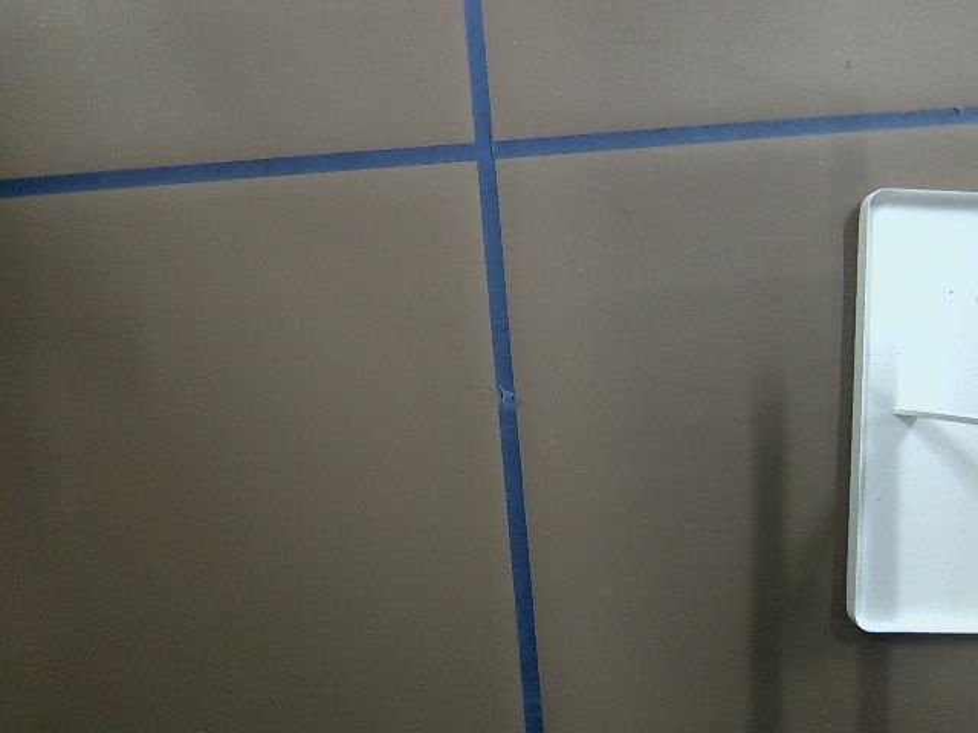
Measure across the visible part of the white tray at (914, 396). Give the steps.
Actual size ≈ 24.4 cm
Edge pixels: (912, 191), (912, 631)
Size in pixels = 631 - 191 = 440 px
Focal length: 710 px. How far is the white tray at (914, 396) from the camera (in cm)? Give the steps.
Depth = focal length * actual size / size in pixels = 710 * 24.4 / 440 = 39.4 cm
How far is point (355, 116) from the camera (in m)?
0.384
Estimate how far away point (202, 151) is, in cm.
38.2
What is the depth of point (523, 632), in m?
0.386
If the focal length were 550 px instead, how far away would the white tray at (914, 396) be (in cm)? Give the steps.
Depth = focal length * actual size / size in pixels = 550 * 24.4 / 440 = 30.5 cm
